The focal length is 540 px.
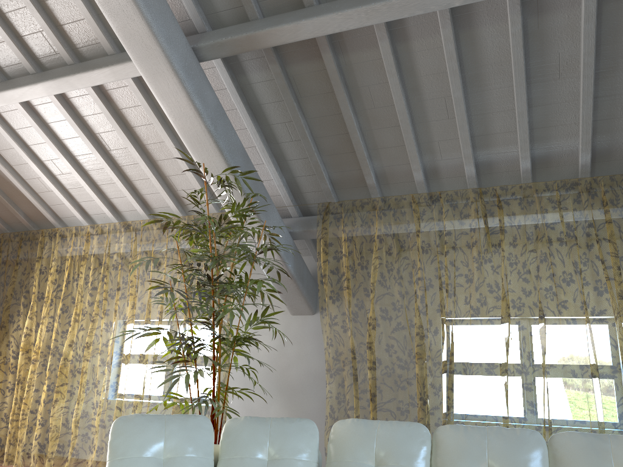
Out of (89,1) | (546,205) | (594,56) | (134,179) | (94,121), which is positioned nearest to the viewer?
(594,56)

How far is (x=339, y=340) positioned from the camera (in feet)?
36.2

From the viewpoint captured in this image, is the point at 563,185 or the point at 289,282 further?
the point at 563,185

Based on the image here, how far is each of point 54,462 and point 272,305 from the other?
12119 millimetres

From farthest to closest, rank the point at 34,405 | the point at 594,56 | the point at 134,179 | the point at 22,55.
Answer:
the point at 34,405 → the point at 134,179 → the point at 22,55 → the point at 594,56

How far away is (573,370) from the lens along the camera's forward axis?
8784mm

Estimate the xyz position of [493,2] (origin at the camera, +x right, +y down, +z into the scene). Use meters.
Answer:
(1.17, -1.48, 3.46)

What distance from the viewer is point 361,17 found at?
3446 millimetres

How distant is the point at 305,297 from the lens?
5481 millimetres

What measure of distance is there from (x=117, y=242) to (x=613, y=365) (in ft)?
35.2

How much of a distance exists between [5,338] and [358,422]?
24165 millimetres

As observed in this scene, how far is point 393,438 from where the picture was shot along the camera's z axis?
2.43 meters

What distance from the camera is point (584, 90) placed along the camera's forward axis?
3.72 meters

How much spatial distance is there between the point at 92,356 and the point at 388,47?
1289cm

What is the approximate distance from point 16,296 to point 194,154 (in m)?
14.1

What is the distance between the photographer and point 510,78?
3.84 meters

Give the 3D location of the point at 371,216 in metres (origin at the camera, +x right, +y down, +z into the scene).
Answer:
(1.27, -0.37, 11.44)

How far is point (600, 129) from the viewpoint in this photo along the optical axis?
399 centimetres

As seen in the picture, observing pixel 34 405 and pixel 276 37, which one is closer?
pixel 276 37

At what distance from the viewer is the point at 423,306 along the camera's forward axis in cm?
1053

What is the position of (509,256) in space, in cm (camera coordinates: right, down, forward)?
(372, 44, 1013)

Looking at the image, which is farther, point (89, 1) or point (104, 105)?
point (104, 105)

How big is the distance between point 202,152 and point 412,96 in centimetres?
167
